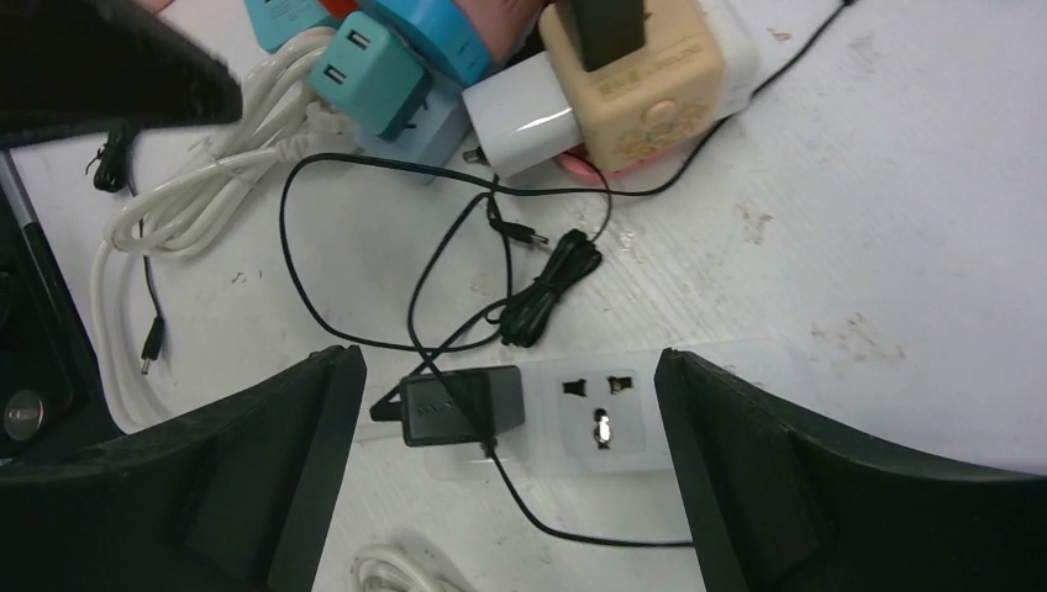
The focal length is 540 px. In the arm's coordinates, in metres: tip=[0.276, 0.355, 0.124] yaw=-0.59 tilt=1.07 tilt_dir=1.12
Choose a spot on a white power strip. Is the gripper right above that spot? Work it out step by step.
White power strip: pixel (601, 412)
Going straight down, the gripper lands at: (559, 373)
Error right in the picture ≈ 0.017 m
Error up in the picture ≈ -0.016 m
Picture right, in the arm's axes = (cos(yaw), sin(yaw)) = (cos(-0.59), sin(-0.59)) = (0.831, -0.556)
Picture up, in the arm's axes = (-sin(yaw), cos(yaw)) = (0.556, 0.831)
Move = error right × picture right + error up × picture up = 0.017 × (0.831, -0.556) + (-0.016) × (0.556, 0.831) = (0.005, -0.023) m
New position = tip + move = (0.276, 0.355) + (0.005, -0.023) = (0.281, 0.332) m
Length of the move = √(0.005² + (-0.023)²) = 0.024 m
Lined up (within 0.02 m)? 0.024 ≥ 0.02, so no
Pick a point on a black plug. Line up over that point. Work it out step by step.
Black plug: pixel (451, 403)
Going straight down, the gripper lands at: (559, 373)
Error right in the picture ≈ -0.031 m
Error up in the picture ≈ -0.013 m
Picture right, in the arm's axes = (cos(yaw), sin(yaw)) = (cos(-0.59), sin(-0.59)) = (0.831, -0.556)
Picture up, in the arm's axes = (-sin(yaw), cos(yaw)) = (0.556, 0.831)
Move = error right × picture right + error up × picture up = -0.031 × (0.831, -0.556) + (-0.013) × (0.556, 0.831) = (-0.033, 0.006) m
New position = tip + move = (0.276, 0.355) + (-0.033, 0.006) = (0.243, 0.361) m
Length of the move = √((-0.033)² + 0.006²) = 0.034 m
Lined up before moving (within 0.02 m)? 0.034 ≥ 0.02, so no
